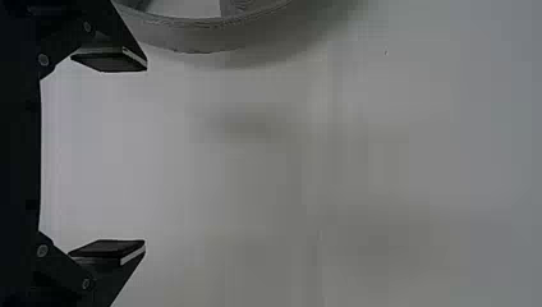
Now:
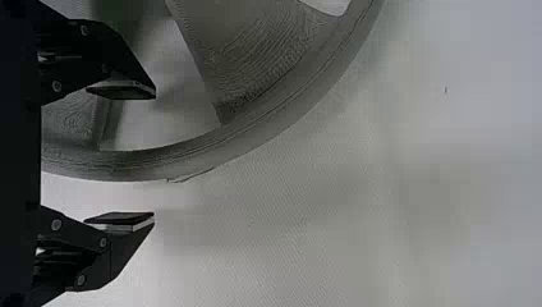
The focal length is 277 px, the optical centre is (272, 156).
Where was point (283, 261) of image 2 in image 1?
[240, 139]
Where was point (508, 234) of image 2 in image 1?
[398, 161]
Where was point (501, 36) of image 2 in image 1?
[433, 26]
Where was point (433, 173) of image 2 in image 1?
[361, 106]
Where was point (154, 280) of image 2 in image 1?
[143, 130]
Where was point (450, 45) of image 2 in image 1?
[398, 22]
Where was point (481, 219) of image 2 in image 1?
[384, 146]
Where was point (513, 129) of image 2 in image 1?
[422, 92]
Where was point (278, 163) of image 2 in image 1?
[255, 70]
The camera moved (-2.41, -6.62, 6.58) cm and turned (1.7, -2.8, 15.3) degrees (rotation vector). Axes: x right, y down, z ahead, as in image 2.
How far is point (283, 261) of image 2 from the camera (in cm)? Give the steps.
In image 1: (240, 139)
Lens distortion: small
Corrected for the turn = (240, 139) rotated by (-1.7, 2.8, -15.3) degrees = (251, 154)
Disparity in y = 154 - 261 = -107 px
Pixels from centre = 154 - 156 = -2 px
Depth = (focal length * move down - pixels from centre * move ahead) / disparity = (277 * (-6.62) - (-2) * 6.58) / (-107) = (-1833.74 - (-13.16)) / (-107) = -1820.58 / (-107) = 17.0 cm
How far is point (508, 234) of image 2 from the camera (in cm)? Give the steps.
In image 1: (398, 161)
Lens distortion: small
Corrected for the turn = (398, 161) rotated by (-1.7, 2.8, -15.3) degrees = (412, 133)
Disparity in y = 133 - 234 = -101 px
Pixels from centre = 133 - 156 = -23 px
Depth = (focal length * move down - pixels from centre * move ahead) / disparity = (277 * (-6.62) - (-23) * 6.58) / (-101) = (-1833.74 - (-151.34)) / (-101) = -1682.4 / (-101) = 16.7 cm
